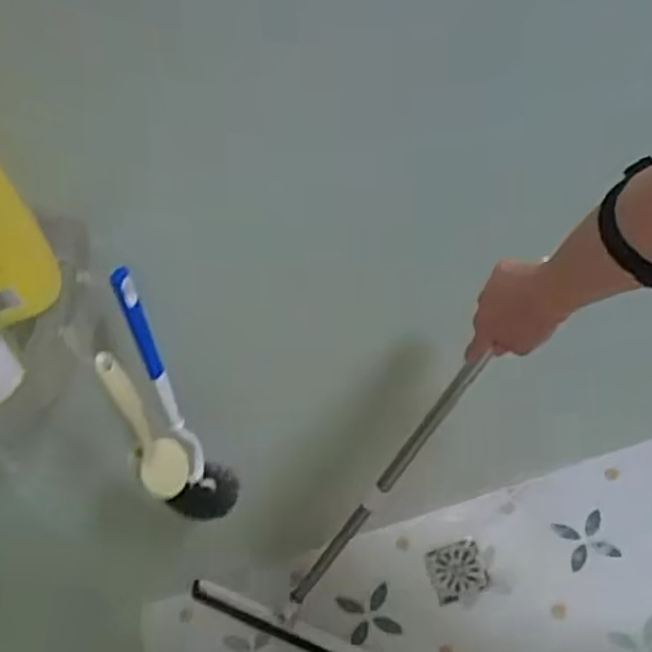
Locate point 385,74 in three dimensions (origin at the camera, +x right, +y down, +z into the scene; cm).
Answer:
(4.0, -16.3, 50.4)

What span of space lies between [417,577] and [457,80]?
93.8cm

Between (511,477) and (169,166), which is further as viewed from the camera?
(511,477)

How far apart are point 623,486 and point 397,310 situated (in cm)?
80.0

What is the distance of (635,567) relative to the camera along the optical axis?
1.22 meters

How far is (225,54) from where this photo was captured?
1.651ft

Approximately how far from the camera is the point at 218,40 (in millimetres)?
492

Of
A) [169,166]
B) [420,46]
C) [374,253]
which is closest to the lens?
[420,46]

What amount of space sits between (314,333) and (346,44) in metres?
0.33

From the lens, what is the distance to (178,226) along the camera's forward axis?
0.66m

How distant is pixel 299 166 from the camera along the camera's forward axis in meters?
0.59

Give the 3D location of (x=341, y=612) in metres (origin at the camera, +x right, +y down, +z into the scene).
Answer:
(0.026, 0.468, 1.202)

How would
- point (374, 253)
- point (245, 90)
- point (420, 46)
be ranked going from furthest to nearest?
point (374, 253), point (245, 90), point (420, 46)

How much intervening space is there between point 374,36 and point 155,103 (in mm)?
174

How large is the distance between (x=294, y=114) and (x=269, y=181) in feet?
0.24

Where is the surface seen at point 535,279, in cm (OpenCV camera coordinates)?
(17.2, -3.7, 61.3)

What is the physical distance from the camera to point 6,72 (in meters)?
0.55

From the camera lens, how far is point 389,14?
44.9 centimetres

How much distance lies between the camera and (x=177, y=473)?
774 mm

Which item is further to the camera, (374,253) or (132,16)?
(374,253)

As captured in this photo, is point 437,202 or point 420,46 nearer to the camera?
point 420,46

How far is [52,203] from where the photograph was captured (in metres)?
0.65

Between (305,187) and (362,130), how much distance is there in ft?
0.25
